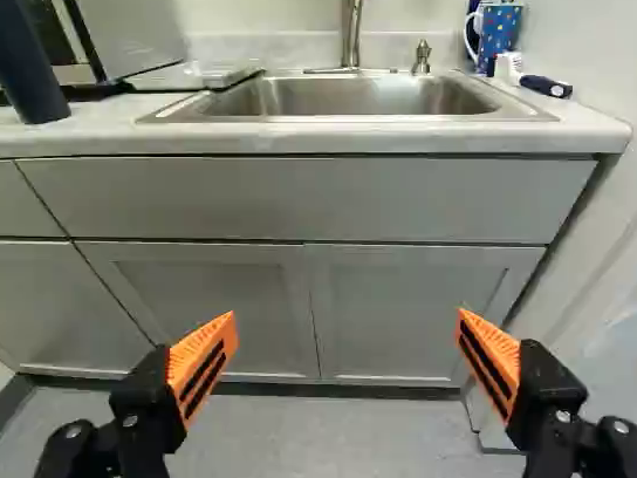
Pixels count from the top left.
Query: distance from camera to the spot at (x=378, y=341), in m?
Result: 0.690 m
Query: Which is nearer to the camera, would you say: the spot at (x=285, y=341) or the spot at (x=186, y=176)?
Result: the spot at (x=186, y=176)
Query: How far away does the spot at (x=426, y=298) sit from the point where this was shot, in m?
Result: 0.578 m
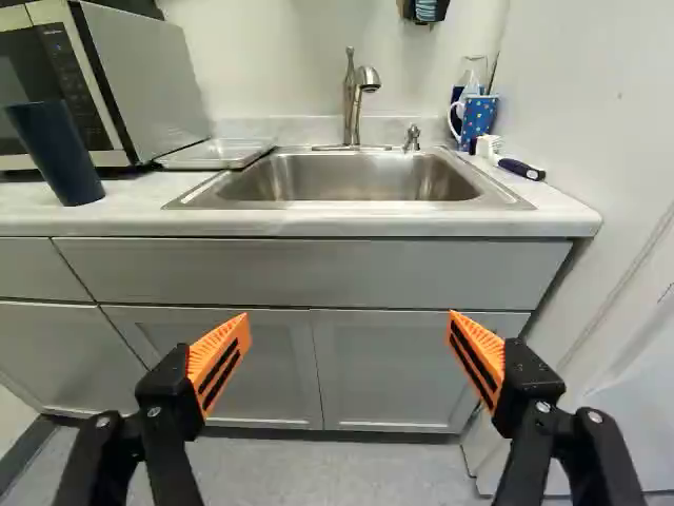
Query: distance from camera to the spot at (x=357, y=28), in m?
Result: 0.731 m
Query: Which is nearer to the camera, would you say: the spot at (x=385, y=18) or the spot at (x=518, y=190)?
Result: the spot at (x=518, y=190)
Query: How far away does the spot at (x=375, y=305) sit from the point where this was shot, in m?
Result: 0.496 m
